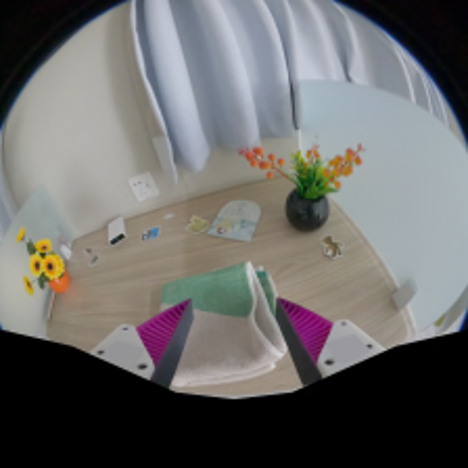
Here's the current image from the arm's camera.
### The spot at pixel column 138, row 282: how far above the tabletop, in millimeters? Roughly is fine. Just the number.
0

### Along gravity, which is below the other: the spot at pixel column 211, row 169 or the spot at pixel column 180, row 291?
spot at pixel column 180, row 291

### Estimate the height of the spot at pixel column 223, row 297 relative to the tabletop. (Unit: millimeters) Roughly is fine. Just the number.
44

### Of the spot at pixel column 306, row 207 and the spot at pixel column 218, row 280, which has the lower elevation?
spot at pixel column 218, row 280

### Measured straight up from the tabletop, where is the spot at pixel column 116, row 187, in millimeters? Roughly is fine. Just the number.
131

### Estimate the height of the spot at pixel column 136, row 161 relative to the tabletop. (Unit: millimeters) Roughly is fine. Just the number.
183

